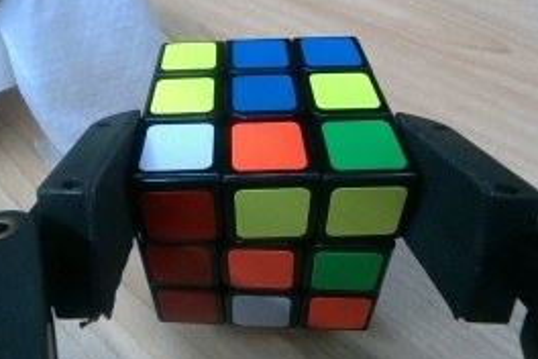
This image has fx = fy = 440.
Were the multicoloured puzzle cube near (x=274, y=178) and the tissue near (x=64, y=41) swapped, would the camera then see the multicoloured puzzle cube near (x=274, y=178) to the left or right of the tissue near (x=64, y=41)? -> left
Does a tool sliding straight from the multicoloured puzzle cube near (x=274, y=178) to the tissue near (x=64, y=41) move toward the image's right edge? -> no
If the two were slid sideways, each keeping its distance from the camera, until they overlapped in the picture, which of the multicoloured puzzle cube near (x=274, y=178) or the tissue near (x=64, y=41) would be partly hidden? -> the tissue
